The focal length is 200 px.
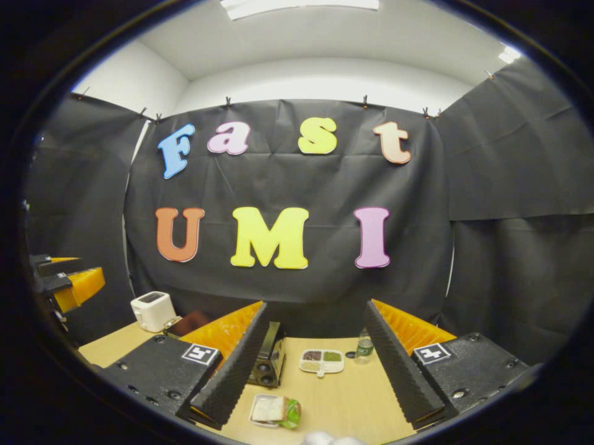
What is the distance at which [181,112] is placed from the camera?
108.6cm

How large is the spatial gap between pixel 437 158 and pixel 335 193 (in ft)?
2.031

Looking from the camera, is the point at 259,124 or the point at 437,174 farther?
the point at 259,124

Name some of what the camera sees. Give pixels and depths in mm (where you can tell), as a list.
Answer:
- small green bottle (365,347): 498 mm
- white toaster (153,311)
- sandwich (273,411)

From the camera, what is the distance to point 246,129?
94.3 centimetres

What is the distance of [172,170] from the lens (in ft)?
3.020

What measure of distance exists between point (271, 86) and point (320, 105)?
434mm

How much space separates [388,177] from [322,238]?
0.461m

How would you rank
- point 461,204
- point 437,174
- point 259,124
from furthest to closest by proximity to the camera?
point 259,124 → point 437,174 → point 461,204

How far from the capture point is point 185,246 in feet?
2.874

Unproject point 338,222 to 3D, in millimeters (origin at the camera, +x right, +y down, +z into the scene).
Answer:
(177, 1, 850)

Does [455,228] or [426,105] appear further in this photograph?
[426,105]

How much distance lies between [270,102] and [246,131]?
0.881 feet

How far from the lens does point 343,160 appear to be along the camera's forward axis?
0.894 meters

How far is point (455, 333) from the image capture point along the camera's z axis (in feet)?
1.819

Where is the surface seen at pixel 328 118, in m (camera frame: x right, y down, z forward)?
(0.153, -0.629, 0.916)

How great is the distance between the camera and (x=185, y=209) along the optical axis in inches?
35.54

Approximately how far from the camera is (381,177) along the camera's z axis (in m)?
0.857
